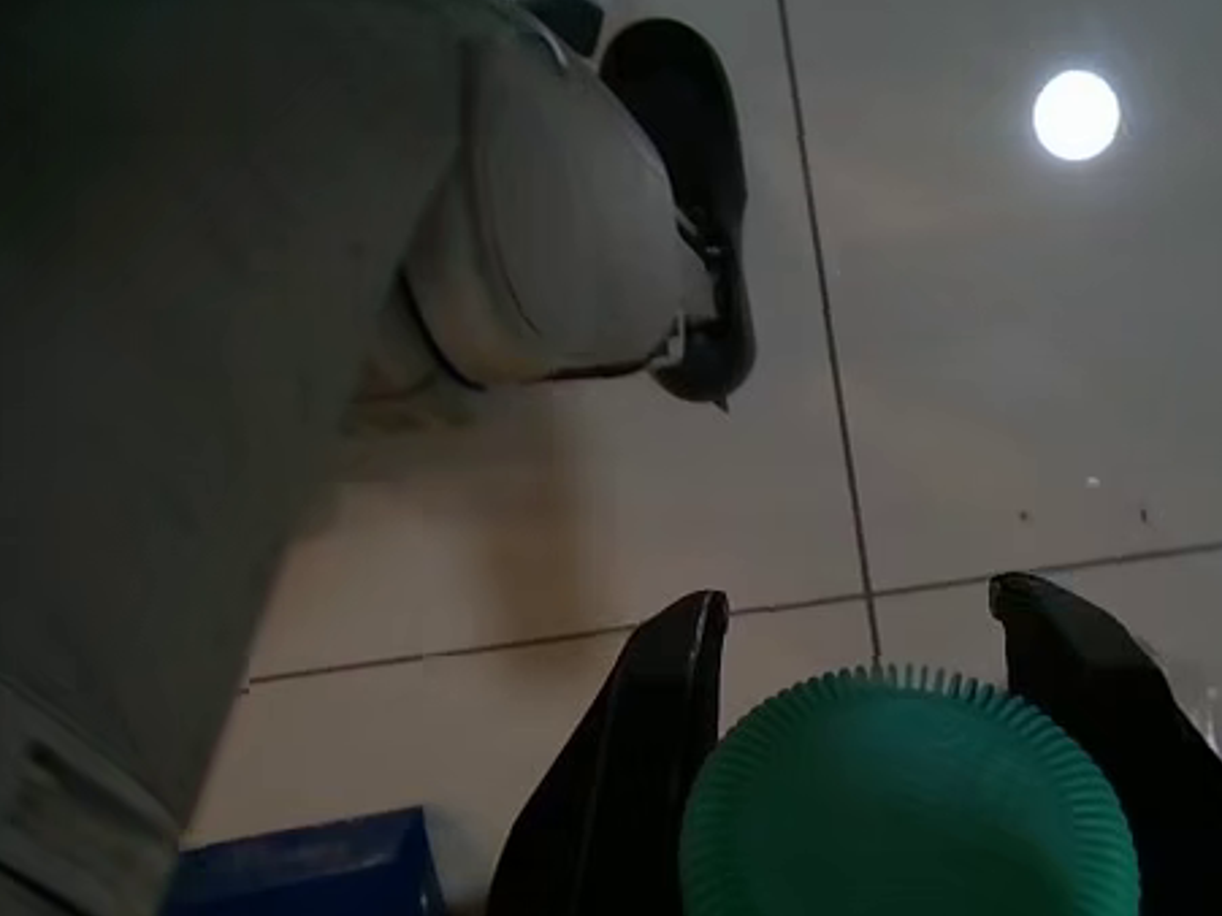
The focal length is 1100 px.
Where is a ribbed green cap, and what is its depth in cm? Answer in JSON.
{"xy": [911, 860], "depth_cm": 6.7}
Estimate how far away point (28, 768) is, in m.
0.099
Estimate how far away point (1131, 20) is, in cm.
54.4
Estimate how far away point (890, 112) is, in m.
0.560
